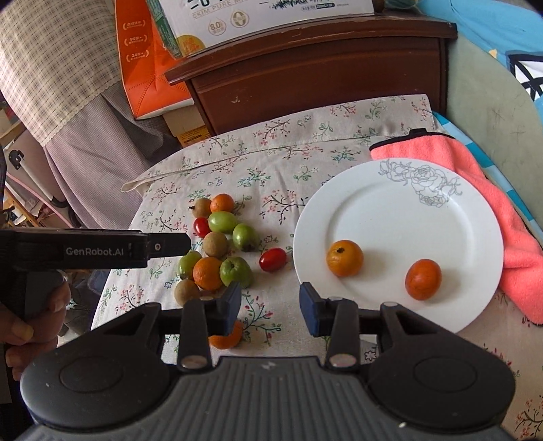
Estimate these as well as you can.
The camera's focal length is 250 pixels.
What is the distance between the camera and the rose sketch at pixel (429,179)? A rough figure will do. about 23cm
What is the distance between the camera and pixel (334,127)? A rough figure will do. about 36cm
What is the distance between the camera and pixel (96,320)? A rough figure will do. about 27cm
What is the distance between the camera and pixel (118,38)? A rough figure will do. about 38cm
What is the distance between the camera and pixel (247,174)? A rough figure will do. about 36cm
